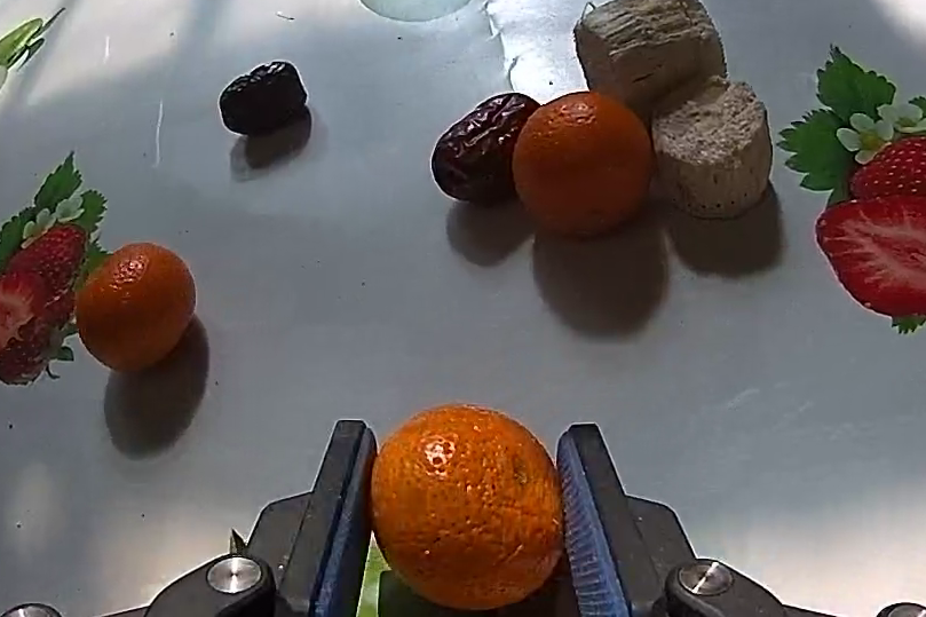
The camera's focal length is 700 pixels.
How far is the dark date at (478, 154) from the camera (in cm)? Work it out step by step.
Actual size ≈ 2.6 cm
Edges: (466, 202), (494, 97)
Size in pixels = √((494 - 466)² + (202 - 97)²) = 109 px
Distance from the camera = focal length × actual size / size in pixels = 700 × 2.6 / 109 = 16.7 cm
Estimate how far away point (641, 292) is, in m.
0.15
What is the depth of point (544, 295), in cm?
15.4
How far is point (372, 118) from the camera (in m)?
0.20
